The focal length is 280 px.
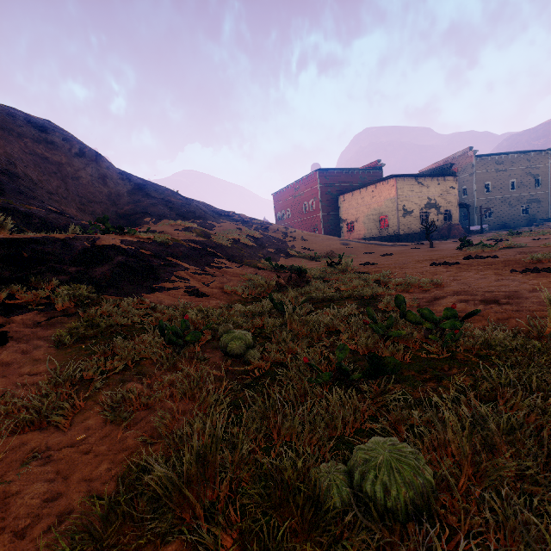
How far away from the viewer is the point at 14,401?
196 centimetres

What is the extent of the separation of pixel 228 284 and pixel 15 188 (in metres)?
9.00

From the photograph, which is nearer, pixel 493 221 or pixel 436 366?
pixel 436 366

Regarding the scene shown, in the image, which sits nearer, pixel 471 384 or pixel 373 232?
pixel 471 384

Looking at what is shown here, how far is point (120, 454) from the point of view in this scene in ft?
5.28

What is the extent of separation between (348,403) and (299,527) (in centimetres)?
79

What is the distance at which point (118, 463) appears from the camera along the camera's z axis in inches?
60.5

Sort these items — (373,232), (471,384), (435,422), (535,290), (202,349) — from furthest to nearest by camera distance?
(373,232) > (535,290) > (202,349) > (471,384) > (435,422)

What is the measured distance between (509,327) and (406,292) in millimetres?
2309

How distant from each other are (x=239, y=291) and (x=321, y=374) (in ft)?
13.8

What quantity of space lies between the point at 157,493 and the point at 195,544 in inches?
11.2

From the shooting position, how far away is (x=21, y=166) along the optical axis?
11.8 metres

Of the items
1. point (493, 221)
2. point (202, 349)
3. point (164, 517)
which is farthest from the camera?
point (493, 221)

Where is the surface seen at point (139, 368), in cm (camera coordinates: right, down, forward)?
(-128, 87, 259)

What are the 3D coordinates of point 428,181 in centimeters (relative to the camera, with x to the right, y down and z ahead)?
(1739, -1073, 3134)

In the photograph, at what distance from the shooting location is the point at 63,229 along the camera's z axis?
8172 mm

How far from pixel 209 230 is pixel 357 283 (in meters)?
13.6

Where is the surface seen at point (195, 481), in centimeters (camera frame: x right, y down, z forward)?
(-35, 91, 121)

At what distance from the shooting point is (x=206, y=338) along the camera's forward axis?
331 centimetres

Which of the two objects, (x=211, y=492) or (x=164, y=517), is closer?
(x=164, y=517)

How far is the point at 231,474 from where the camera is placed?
128cm

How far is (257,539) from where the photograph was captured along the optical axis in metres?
1.06

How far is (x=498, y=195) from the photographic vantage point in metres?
42.1
